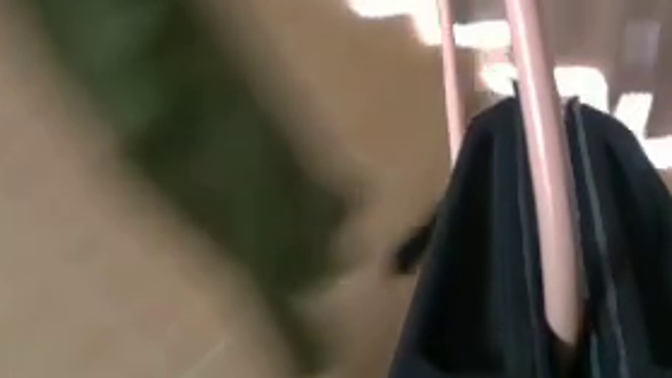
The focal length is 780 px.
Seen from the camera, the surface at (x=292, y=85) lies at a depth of 143.2 cm.
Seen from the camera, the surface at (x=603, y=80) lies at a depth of 121.6 cm.
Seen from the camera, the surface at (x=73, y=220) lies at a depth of 139.4 cm.
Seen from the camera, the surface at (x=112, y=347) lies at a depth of 125.5 cm.
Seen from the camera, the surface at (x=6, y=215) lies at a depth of 143.7 cm.
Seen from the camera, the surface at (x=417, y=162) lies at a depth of 127.7 cm.
